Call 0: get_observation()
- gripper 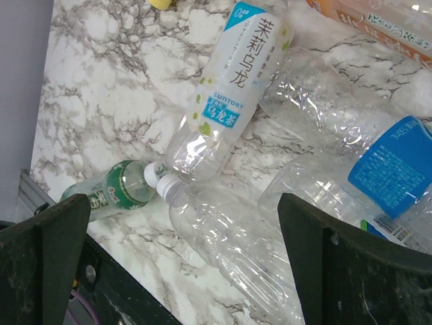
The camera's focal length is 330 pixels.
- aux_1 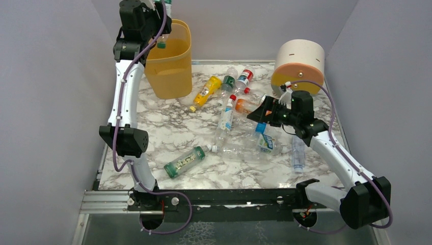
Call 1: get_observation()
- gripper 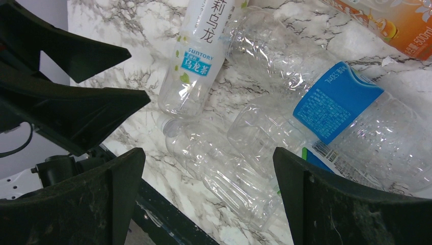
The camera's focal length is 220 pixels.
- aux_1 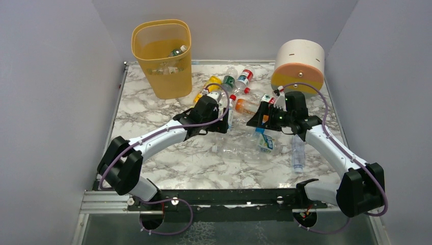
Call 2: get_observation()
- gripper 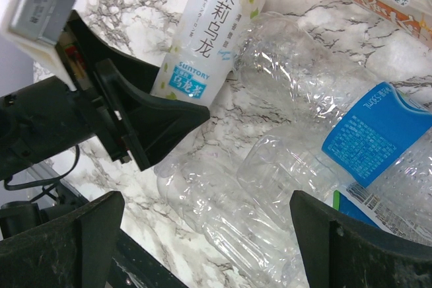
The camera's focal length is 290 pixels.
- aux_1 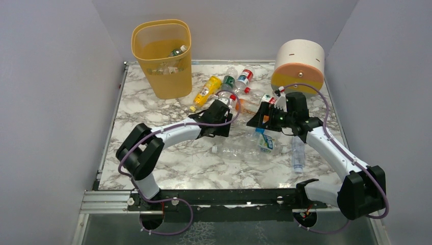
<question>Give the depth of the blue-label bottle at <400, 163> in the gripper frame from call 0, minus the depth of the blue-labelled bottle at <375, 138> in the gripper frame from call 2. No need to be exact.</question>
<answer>3 centimetres</answer>
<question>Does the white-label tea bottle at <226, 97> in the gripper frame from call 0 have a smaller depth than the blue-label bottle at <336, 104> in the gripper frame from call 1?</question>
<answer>No</answer>
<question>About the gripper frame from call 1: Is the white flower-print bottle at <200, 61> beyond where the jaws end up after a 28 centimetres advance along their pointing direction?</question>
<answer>No</answer>
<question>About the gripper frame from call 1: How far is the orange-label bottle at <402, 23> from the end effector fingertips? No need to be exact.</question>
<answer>Approximately 15 centimetres</answer>
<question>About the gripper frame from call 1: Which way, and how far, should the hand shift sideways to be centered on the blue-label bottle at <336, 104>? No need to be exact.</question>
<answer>Right: 9 centimetres</answer>
